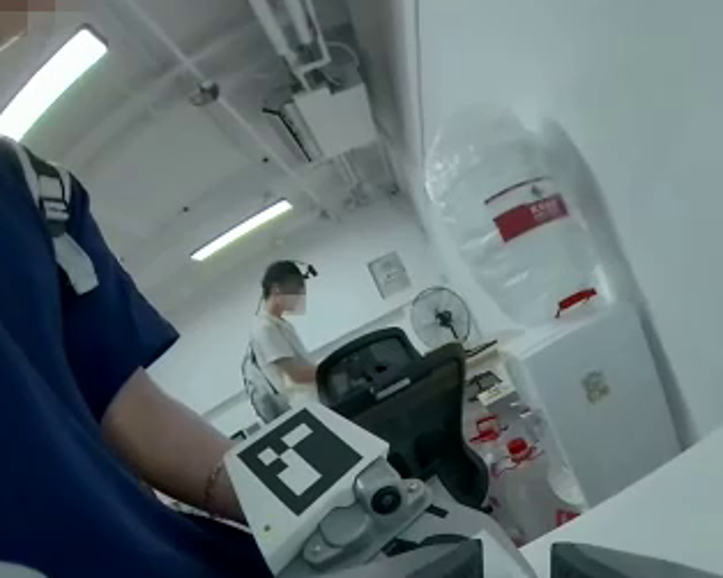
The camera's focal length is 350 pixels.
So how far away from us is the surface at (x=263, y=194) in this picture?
Approximately 15 feet.

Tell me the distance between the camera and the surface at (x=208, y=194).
Roughly 14 feet.

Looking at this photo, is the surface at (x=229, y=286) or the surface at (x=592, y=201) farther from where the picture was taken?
Farther: the surface at (x=229, y=286)

